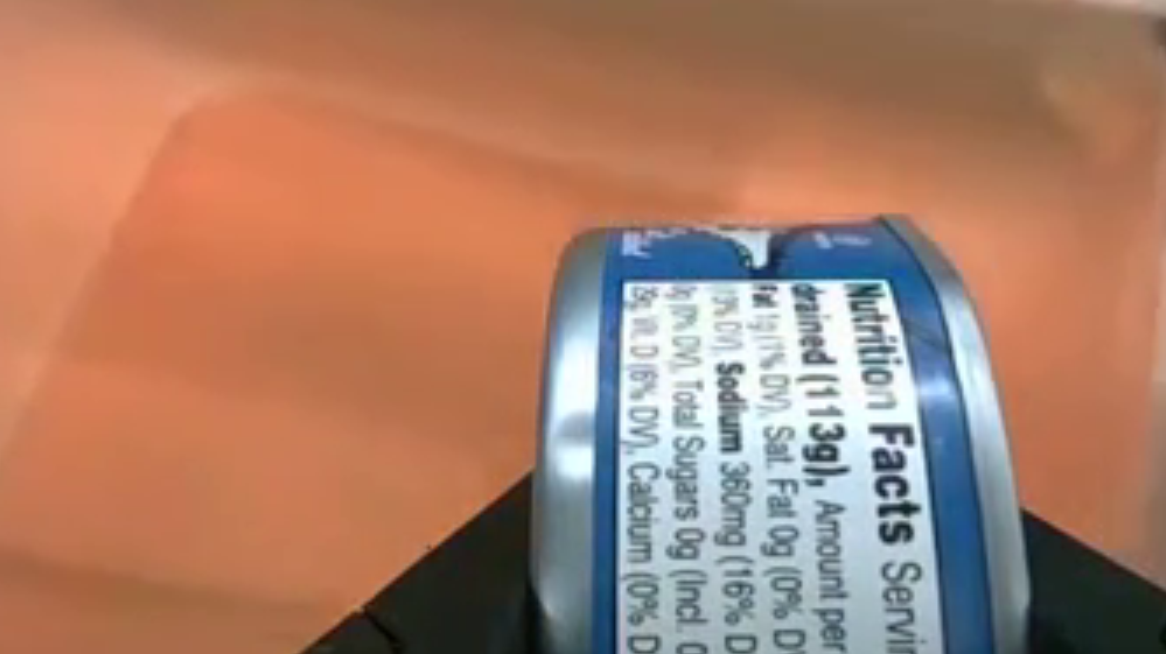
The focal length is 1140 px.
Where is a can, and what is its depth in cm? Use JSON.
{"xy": [775, 526], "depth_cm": 7.9}
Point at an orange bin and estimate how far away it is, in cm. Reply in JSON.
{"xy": [68, 393], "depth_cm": 20.8}
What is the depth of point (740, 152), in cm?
22.6
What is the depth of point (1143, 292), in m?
0.15
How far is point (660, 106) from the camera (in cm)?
22.4
